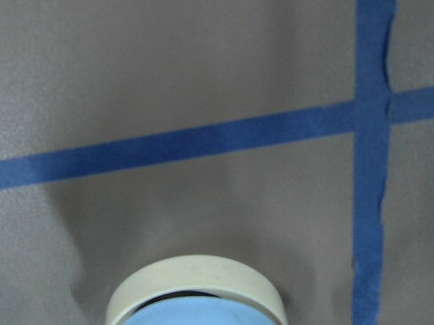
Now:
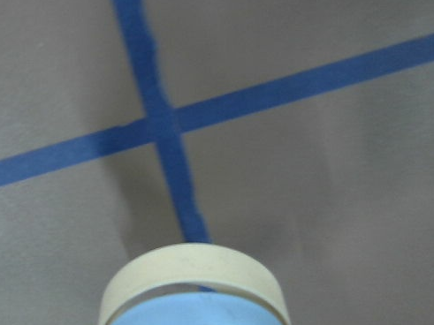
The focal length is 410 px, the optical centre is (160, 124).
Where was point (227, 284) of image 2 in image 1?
moved
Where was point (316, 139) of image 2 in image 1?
out of view
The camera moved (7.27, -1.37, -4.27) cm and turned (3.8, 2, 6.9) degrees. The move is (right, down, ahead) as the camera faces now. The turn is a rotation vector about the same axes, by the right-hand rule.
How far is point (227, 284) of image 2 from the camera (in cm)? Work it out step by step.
Same point in image 1: it moved, so can't triangulate
Estimated depth ~ 12.1 cm
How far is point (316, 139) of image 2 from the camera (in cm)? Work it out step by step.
Same point in image 1: out of view, so can't triangulate
Estimated depth ~ 16.6 cm
